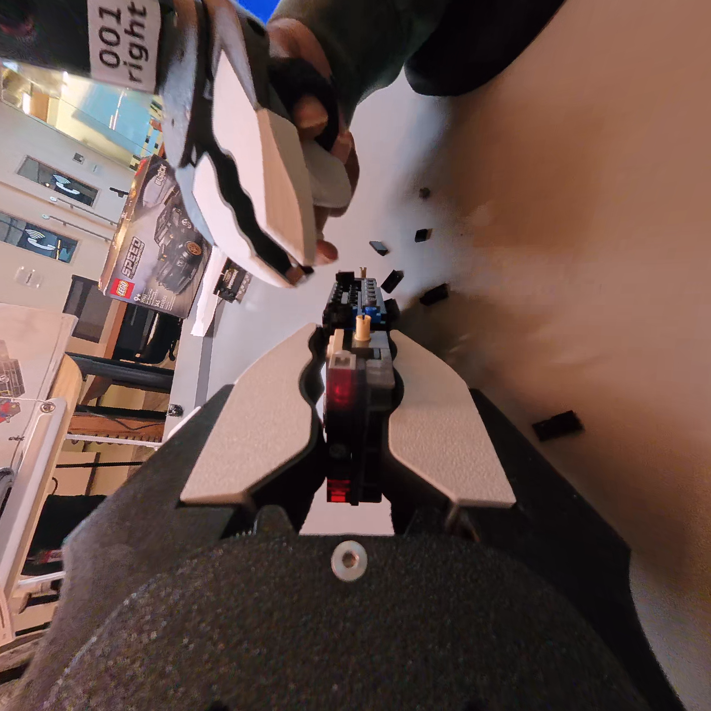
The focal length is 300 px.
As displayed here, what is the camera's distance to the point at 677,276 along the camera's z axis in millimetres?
113

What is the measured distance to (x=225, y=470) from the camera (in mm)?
67

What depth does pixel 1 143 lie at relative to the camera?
3.918 meters

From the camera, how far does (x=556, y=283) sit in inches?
5.59

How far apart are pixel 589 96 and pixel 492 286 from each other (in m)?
0.104

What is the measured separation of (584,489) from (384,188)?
25.0cm

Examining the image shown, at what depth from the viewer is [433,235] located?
20.4cm

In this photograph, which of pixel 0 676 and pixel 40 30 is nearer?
pixel 40 30

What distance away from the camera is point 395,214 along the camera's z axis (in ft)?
0.780

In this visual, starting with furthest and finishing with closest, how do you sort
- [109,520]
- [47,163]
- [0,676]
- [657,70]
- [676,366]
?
[47,163], [0,676], [657,70], [676,366], [109,520]

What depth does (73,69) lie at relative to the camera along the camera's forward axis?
0.449 ft

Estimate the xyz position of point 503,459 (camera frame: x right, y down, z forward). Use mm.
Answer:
(35, 25, 71)

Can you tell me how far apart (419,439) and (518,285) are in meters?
0.120

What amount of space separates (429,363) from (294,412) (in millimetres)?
50

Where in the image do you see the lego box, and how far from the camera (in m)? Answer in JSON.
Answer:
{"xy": [154, 246], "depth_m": 0.557}

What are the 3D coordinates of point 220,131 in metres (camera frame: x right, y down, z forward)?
(-0.058, -0.096, 0.128)

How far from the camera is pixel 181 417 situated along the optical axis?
0.502m

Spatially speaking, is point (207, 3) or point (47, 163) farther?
point (47, 163)
